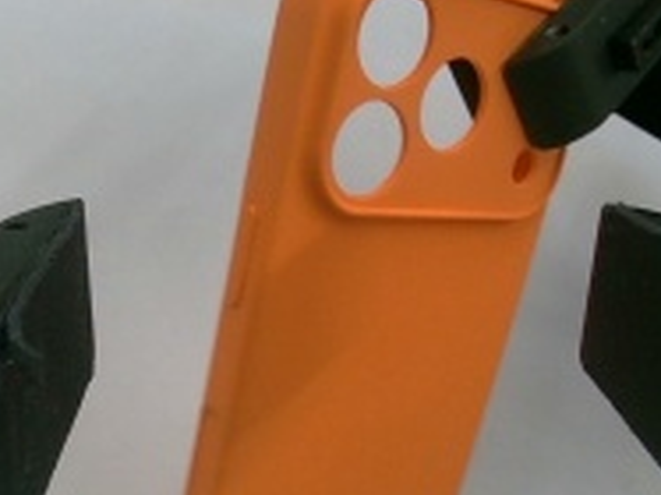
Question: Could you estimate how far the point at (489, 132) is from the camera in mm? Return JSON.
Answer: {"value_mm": 149}

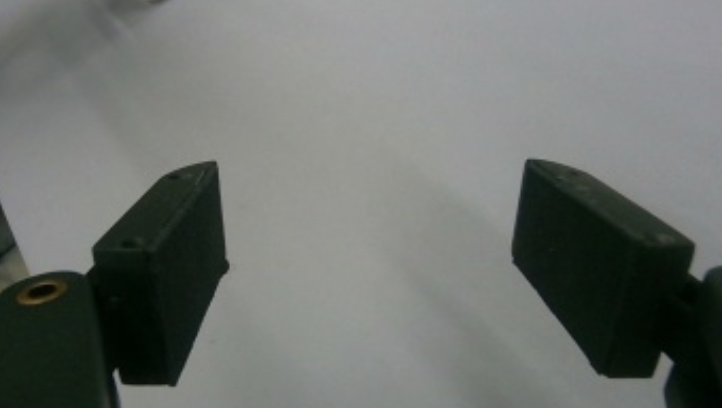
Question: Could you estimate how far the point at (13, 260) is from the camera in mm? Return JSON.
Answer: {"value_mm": 305}

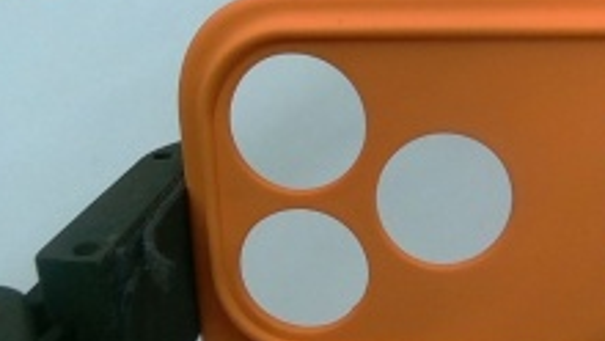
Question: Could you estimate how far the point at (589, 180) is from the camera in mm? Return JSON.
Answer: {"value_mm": 73}

